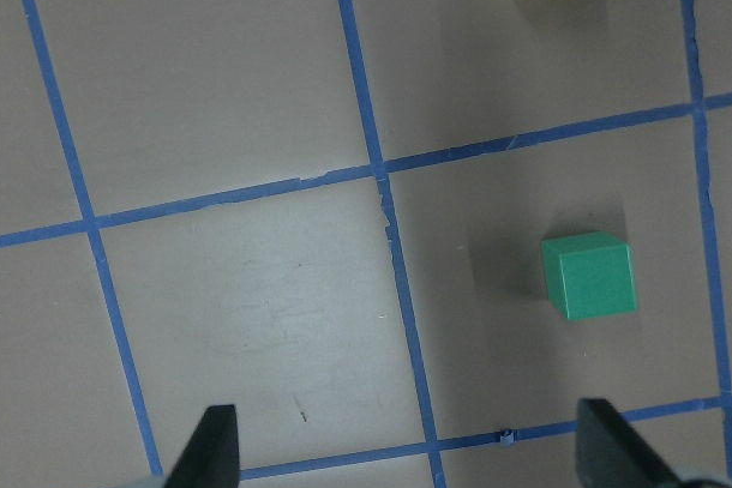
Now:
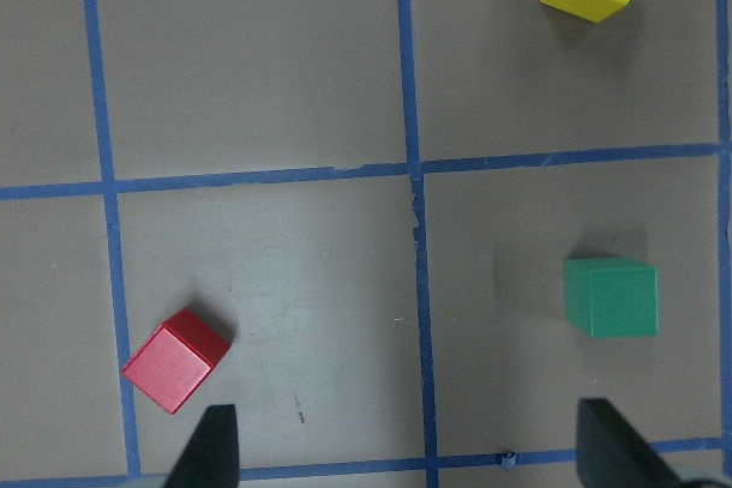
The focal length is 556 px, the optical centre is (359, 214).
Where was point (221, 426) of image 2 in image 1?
on the gripper
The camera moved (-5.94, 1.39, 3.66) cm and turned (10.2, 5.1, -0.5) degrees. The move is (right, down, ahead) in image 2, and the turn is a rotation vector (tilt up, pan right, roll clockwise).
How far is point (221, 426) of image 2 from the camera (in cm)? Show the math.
Match in image 1: it moves with the camera, so can't triangulate
Depth by eye ≈ 13.2 cm
